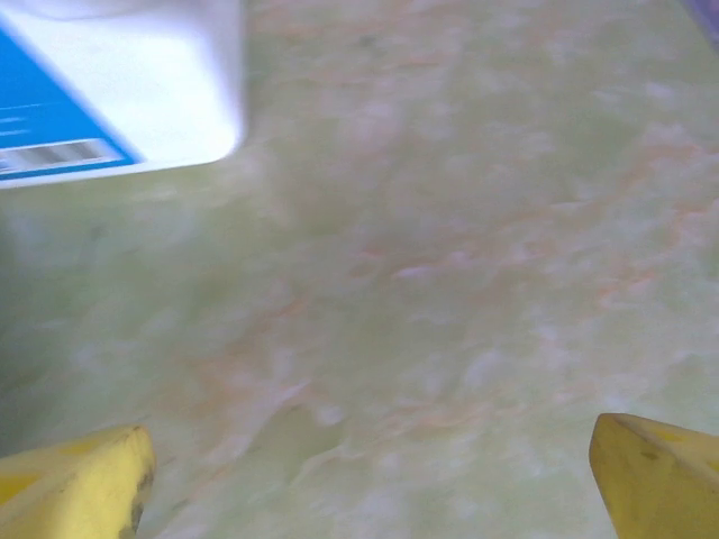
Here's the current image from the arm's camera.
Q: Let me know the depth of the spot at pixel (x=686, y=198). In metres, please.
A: 0.220 m.
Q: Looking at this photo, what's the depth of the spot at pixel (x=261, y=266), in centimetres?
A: 21.6 cm.
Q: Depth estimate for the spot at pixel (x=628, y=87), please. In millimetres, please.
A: 242 mm.
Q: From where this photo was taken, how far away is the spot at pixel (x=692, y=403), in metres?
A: 0.190 m.
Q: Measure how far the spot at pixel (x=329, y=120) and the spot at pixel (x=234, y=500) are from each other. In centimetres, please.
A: 19.2 cm.
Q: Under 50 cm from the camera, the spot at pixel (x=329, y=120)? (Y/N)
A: Y.
